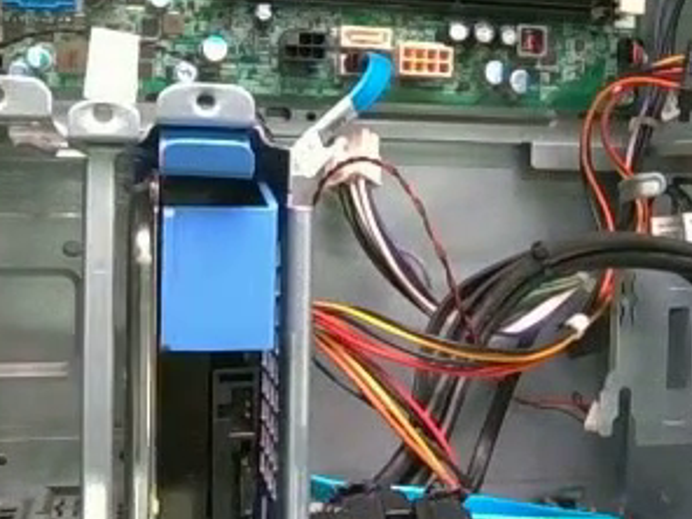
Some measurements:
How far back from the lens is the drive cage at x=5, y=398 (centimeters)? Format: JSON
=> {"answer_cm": 31}
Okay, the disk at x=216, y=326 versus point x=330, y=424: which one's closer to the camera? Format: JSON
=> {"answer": "disk at x=216, y=326"}
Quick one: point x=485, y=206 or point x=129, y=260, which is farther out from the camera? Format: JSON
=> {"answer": "point x=485, y=206"}
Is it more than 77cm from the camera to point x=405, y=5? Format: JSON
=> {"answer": false}
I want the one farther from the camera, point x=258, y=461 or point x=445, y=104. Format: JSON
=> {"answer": "point x=445, y=104"}
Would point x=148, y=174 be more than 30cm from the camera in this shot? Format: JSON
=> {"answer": false}
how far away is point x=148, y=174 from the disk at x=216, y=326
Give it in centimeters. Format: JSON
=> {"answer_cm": 3}
